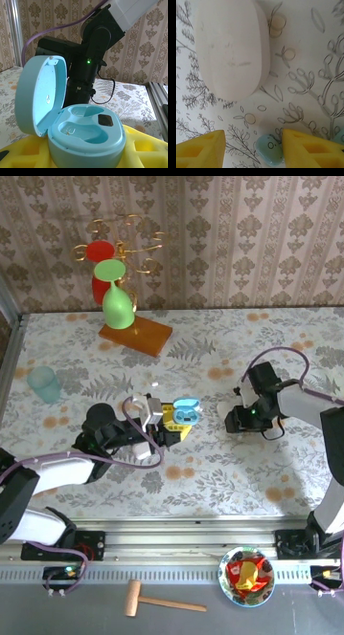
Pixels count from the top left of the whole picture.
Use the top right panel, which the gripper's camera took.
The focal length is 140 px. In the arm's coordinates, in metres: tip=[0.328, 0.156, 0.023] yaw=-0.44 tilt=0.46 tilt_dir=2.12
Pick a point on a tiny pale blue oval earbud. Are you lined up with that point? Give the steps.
Tiny pale blue oval earbud: at (269, 154)
Going straight down, the gripper lands at: (258, 128)
Gap right in the image ~ 0.010 m
Gap up in the image ~ -0.013 m
Image right, in the arm's axes = (cos(yaw), sin(yaw)) = (cos(-0.44), sin(-0.44)) = (0.905, -0.426)
Image up, in the arm's axes = (-sin(yaw), cos(yaw)) = (0.426, 0.905)
Move = gap right * image right + gap up * image up = 0.010 * (0.905, -0.426) + (-0.013) * (0.426, 0.905) = (0.004, -0.016) m
Goal = tip + move = (0.328, 0.156) + (0.004, -0.016) = (0.332, 0.140) m
Length of the move = sqrt(0.004**2 + (-0.016)**2) = 0.016 m
Lined up (within 0.02 m)? 0.016 < 0.02, so yes
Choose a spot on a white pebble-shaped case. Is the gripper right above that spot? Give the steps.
White pebble-shaped case: at (231, 49)
Going straight down, the gripper lands at: (258, 128)
Gap right in the image ~ -0.004 m
Gap up in the image ~ 0.056 m
Image right, in the arm's axes = (cos(yaw), sin(yaw)) = (cos(-0.44), sin(-0.44)) = (0.905, -0.426)
Image up, in the arm's axes = (-sin(yaw), cos(yaw)) = (0.426, 0.905)
Move = gap right * image right + gap up * image up = -0.004 * (0.905, -0.426) + 0.056 * (0.426, 0.905) = (0.020, 0.052) m
Goal = tip + move = (0.328, 0.156) + (0.020, 0.052) = (0.348, 0.208) m
Length of the move = sqrt(0.020**2 + 0.052**2) = 0.056 m
Lined up (within 0.02 m)? 0.056 >= 0.02, so no
